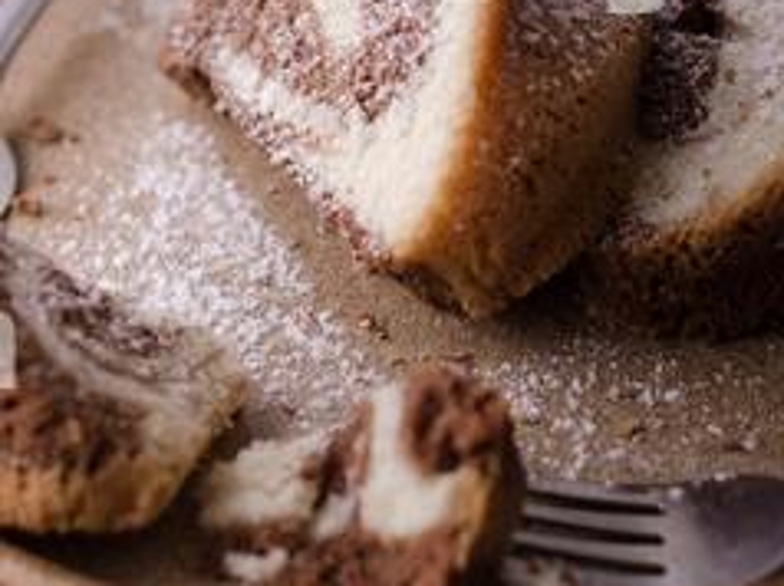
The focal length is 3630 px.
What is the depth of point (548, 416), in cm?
52.0
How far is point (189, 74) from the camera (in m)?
0.580
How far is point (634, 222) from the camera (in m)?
0.532
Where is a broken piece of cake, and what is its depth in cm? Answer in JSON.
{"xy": [416, 37], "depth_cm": 52.8}
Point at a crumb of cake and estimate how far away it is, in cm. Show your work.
Position in the image: (377, 508)
Edge pixels: (222, 554), (518, 462)
Apparent span = √((518 − 222)² + (554 − 462)²) = 310 px
Physical span ≈ 4.1 cm
Distance = focal length × physical span ÷ apparent span = 3630 × 4.1 ÷ 310 = 48.0 cm
